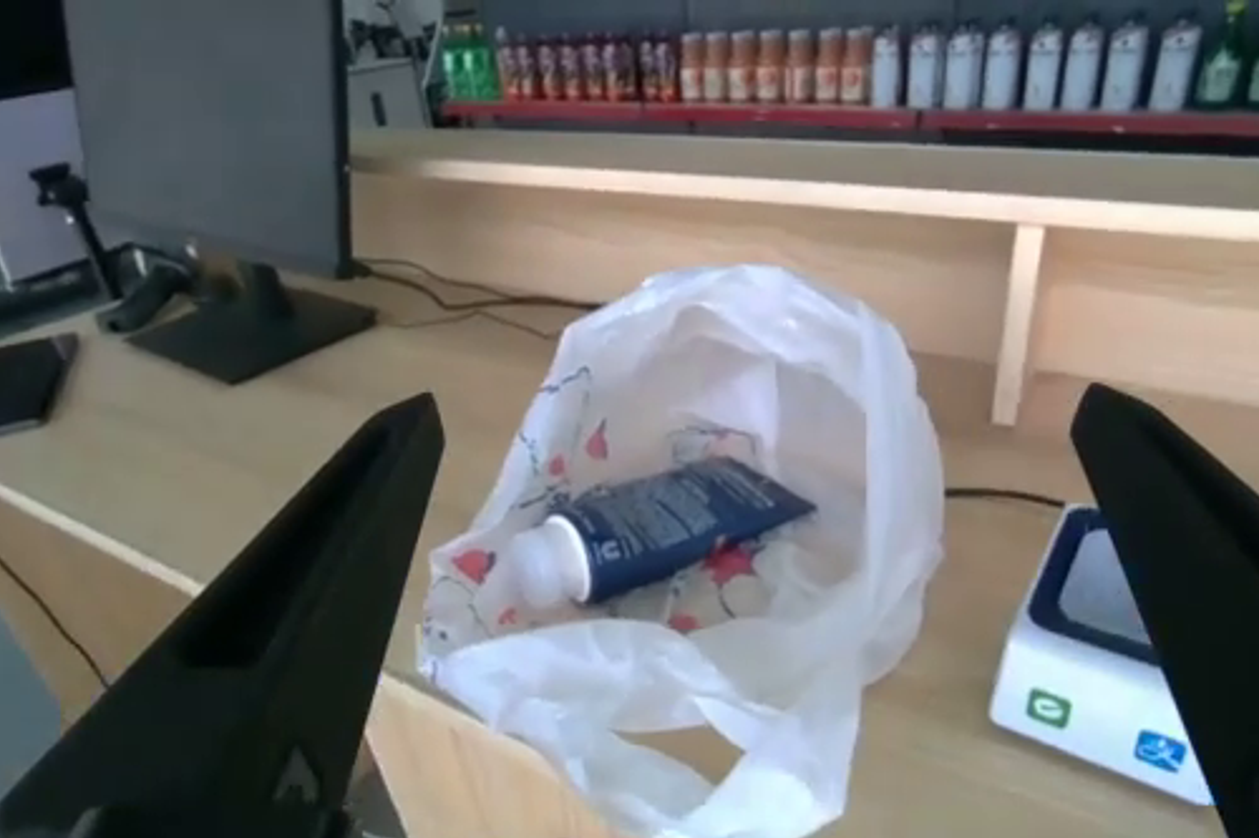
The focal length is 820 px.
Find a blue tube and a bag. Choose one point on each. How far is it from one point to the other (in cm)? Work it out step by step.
Blue tube: at (650, 524), depth ≈ 47.2 cm
Bag: at (736, 363), depth ≈ 51.2 cm
Gap in the image plane ≈ 11.0 cm
Depth gap = 51.2 - 47.2 = 4.0 cm
Straight-line distance = sqrt(gap in the image plane^2 + depth gap^2) = sqrt(11.0^2 + 4.0^2) = 11.7 cm
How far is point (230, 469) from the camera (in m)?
0.62
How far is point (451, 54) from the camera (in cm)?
251.4
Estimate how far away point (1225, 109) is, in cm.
178.9
